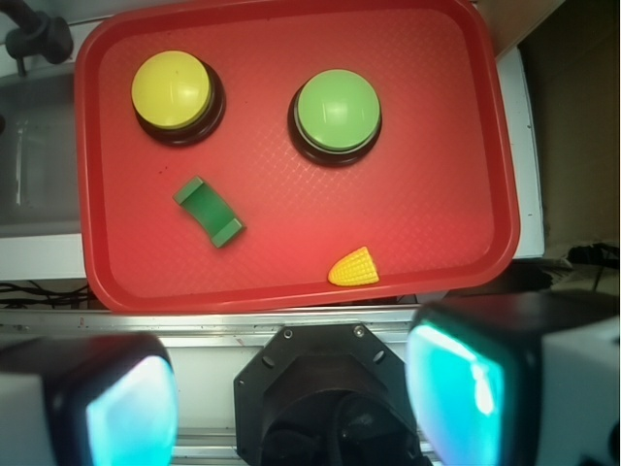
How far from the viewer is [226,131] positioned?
0.304 meters

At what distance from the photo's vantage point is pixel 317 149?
11.09 inches

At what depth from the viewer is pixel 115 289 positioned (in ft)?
0.968

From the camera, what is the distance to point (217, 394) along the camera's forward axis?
0.298 m

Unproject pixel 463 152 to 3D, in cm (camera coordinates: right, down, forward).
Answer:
(16.7, -8.4, 31.0)

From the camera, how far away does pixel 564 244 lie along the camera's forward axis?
302mm

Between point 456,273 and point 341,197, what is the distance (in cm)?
13.1

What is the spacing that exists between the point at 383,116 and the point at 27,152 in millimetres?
366

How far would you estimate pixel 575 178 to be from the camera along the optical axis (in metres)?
0.282

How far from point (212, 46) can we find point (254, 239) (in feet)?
0.642

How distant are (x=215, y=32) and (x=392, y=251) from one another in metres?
0.277

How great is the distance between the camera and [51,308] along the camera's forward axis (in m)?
0.307

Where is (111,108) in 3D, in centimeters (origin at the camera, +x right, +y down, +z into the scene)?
(-18.1, -12.7, 30.3)

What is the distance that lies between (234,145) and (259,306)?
0.153 m

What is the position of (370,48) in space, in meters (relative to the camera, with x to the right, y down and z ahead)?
(0.075, -0.189, 0.310)

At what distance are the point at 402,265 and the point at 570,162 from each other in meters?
0.193

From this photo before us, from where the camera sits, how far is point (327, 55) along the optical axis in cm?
30.9

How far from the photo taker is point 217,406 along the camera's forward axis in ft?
0.976
